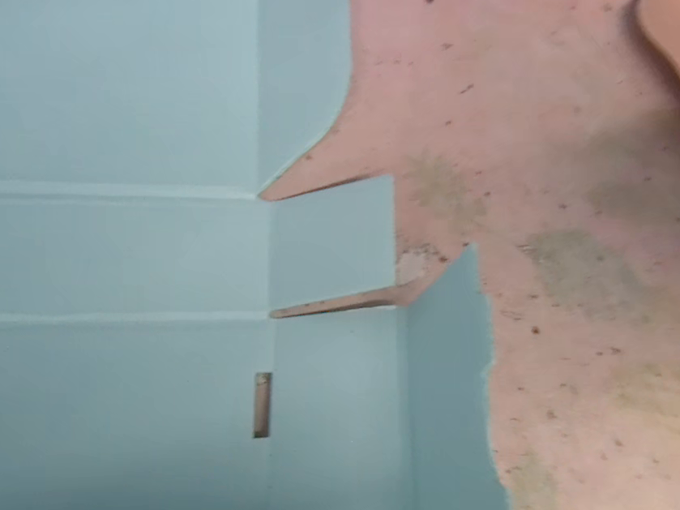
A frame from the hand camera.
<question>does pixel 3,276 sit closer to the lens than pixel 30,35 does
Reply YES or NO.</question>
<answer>YES</answer>
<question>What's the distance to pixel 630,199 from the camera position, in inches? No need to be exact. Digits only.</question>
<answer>8</answer>
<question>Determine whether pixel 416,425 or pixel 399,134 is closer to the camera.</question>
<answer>pixel 416,425</answer>
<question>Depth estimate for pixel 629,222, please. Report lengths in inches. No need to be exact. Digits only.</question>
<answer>8</answer>
